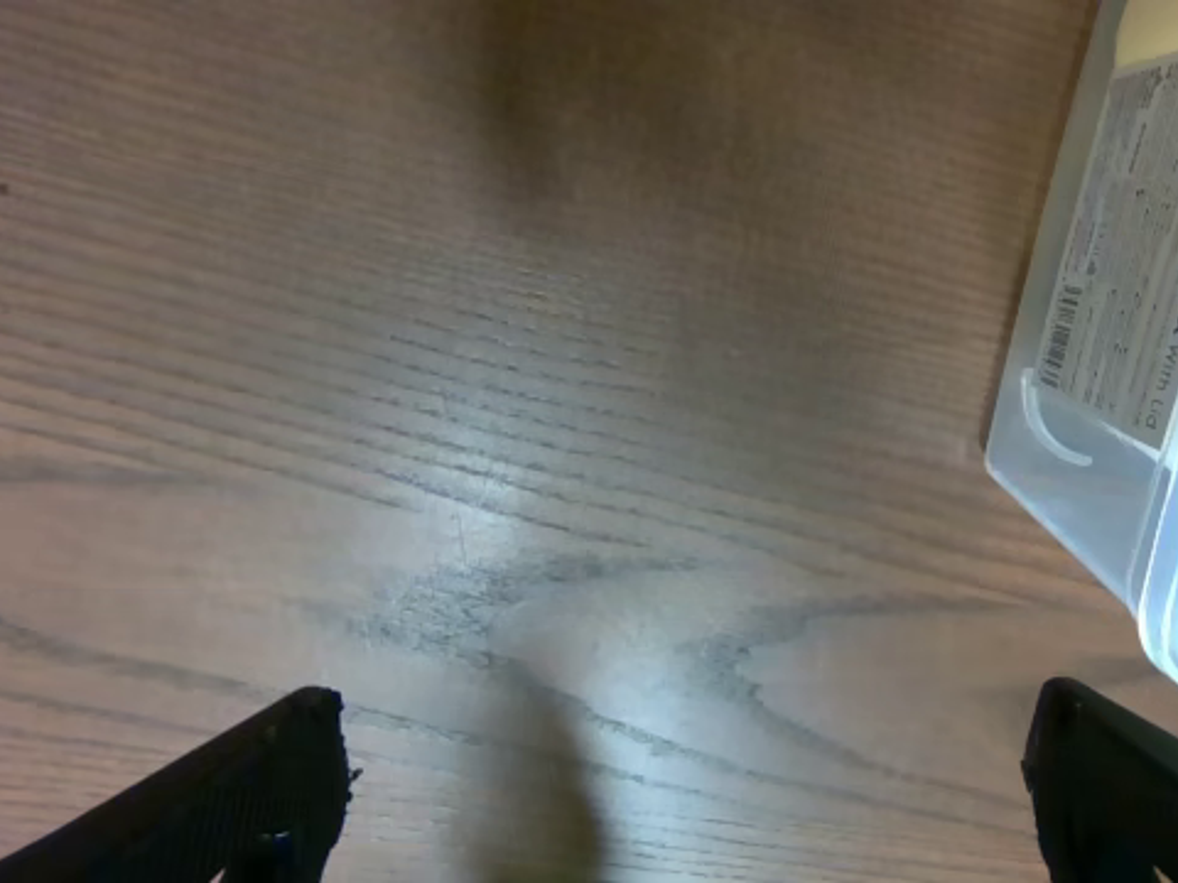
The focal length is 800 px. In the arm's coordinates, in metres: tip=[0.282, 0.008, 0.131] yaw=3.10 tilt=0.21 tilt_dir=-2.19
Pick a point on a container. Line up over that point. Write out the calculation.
Container: at (1152, 305)
Going straight down, the gripper lands at: (612, 421)
Offset right in the image ≈ 0.109 m
Offset up in the image ≈ 0.041 m
Image right, in the arm's axes = (cos(yaw), sin(yaw)) = (cos(3.10), sin(3.10)) = (-0.999, 0.042)
Image up, in the arm's axes = (-sin(yaw), cos(yaw)) = (-0.042, -0.999)
Move = offset right * image right + offset up * image up = 0.109 * (-0.999, 0.042) + 0.041 * (-0.042, -0.999) = (-0.111, -0.036) m
Target = tip + move = (0.282, 0.008) + (-0.111, -0.036) = (0.171, -0.028) m
Length of the move = sqrt((-0.111)^2 + (-0.036)^2) = 0.117 m
Lined up already (within 0.02 m)? 0.117 >= 0.02, so no
